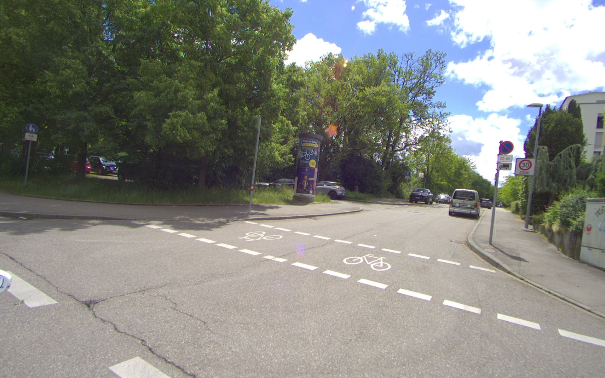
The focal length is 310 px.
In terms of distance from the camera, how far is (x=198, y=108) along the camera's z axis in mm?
11751

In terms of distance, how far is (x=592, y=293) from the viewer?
592 cm

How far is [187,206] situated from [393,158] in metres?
33.9

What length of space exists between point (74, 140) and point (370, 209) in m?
16.0

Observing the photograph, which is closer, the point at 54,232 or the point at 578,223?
the point at 54,232

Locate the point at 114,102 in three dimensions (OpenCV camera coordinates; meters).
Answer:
(-9.04, -4.36, 14.81)

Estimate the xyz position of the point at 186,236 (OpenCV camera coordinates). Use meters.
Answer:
(-3.01, 0.94, 7.94)

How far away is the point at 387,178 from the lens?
3861 cm

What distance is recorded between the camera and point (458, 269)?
698cm

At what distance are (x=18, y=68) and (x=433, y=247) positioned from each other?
62.3 feet

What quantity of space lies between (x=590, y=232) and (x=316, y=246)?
7227 millimetres

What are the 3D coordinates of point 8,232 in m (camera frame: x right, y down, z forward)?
(-6.38, 0.72, 6.72)

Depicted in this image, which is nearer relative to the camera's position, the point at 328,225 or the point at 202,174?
the point at 328,225

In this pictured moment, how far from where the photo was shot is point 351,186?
3597cm

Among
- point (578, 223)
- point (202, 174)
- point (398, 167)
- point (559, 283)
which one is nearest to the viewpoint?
point (559, 283)

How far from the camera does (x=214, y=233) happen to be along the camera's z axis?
342 inches

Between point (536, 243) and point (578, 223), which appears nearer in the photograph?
point (578, 223)

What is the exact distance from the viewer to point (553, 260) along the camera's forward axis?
8.20 m

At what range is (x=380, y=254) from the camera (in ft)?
26.0

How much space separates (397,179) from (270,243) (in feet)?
128

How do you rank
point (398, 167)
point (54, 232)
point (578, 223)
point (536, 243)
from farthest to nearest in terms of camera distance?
point (398, 167), point (536, 243), point (578, 223), point (54, 232)

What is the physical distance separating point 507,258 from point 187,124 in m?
10.8

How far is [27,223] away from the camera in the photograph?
26.7 feet
